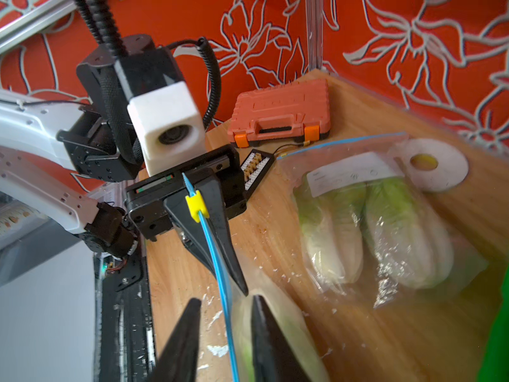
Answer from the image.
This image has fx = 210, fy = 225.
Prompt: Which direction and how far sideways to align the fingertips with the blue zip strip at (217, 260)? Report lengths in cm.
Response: Left: 0.6cm

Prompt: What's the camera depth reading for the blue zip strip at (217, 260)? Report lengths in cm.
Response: Approx. 12.6cm

